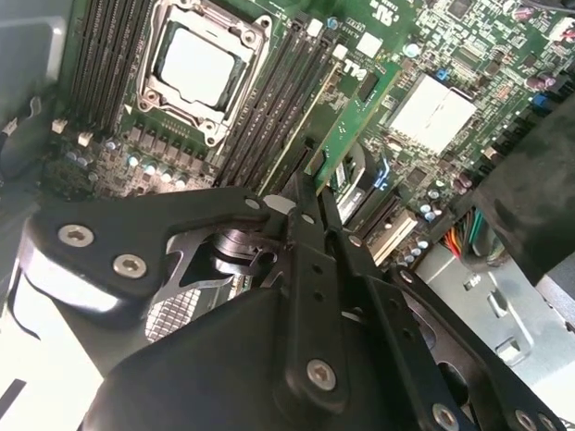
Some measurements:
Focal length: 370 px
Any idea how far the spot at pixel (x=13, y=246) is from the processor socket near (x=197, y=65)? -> ~176mm.
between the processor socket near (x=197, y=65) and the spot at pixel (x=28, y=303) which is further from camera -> The processor socket near (x=197, y=65).
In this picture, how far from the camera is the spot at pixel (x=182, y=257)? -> ~99mm.
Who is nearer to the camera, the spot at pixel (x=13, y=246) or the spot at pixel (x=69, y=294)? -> The spot at pixel (x=69, y=294).
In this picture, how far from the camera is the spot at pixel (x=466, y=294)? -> ~266mm.
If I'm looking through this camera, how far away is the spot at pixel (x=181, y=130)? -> ~283mm.
